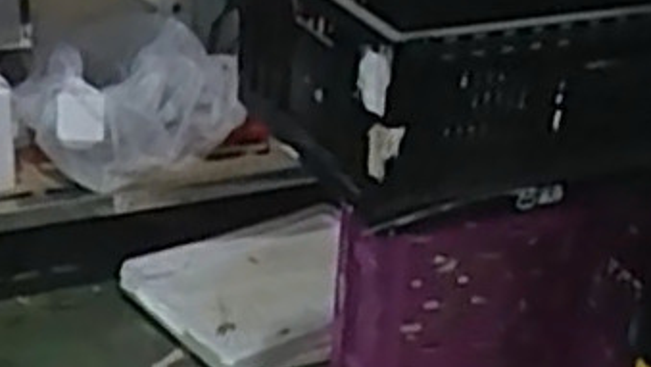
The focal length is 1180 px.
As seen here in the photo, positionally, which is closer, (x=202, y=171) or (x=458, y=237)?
(x=458, y=237)

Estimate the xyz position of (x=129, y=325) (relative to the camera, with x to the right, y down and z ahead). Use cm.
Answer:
(-35.1, 25.5, 209.8)

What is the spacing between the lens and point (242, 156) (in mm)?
2148

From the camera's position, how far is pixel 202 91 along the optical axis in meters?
2.122

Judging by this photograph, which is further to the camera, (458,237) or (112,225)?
(112,225)

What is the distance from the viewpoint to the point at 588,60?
4.134ft

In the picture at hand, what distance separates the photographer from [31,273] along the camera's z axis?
216.2cm

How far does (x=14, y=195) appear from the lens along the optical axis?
200.5 centimetres

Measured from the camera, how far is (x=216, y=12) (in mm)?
2406

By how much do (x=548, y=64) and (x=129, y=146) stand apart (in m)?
0.962

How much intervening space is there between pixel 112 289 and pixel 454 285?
29.36 inches

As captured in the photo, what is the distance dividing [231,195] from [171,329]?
287 millimetres

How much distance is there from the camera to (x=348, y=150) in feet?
4.100

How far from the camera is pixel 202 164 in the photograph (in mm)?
2181

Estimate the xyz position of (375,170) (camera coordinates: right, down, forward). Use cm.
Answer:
(4.9, -1.3, 117.5)

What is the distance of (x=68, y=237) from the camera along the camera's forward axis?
86.09 inches

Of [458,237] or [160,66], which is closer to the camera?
[458,237]

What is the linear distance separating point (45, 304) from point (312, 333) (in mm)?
510

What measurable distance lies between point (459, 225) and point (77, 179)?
0.723 m

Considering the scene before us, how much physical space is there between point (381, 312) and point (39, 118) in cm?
82.0

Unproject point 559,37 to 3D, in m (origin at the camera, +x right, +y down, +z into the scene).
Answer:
(0.235, -0.147, 1.208)
